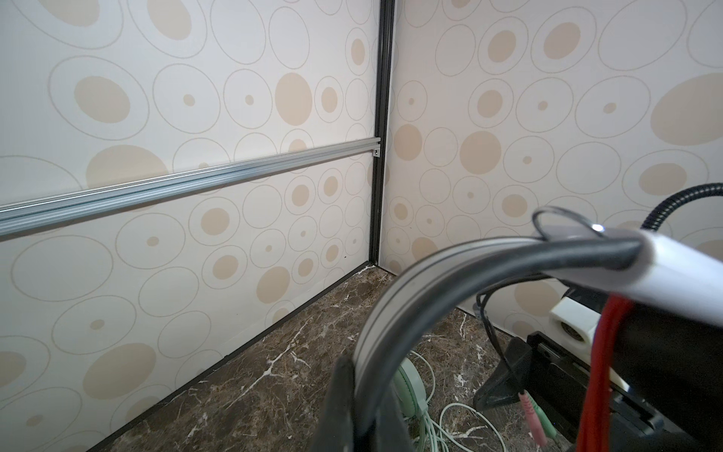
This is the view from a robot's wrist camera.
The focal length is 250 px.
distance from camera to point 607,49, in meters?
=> 0.474 m
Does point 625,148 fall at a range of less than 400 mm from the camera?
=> no
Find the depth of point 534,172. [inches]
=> 23.9 in
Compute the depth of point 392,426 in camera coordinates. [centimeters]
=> 6.0 cm
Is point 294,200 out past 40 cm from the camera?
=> yes
